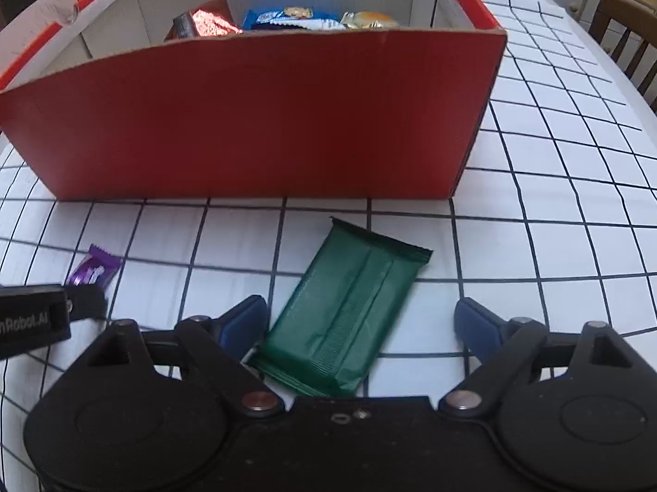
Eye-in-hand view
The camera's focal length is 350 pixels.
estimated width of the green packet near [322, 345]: 4.6 centimeters
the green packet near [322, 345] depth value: 13.9 centimeters
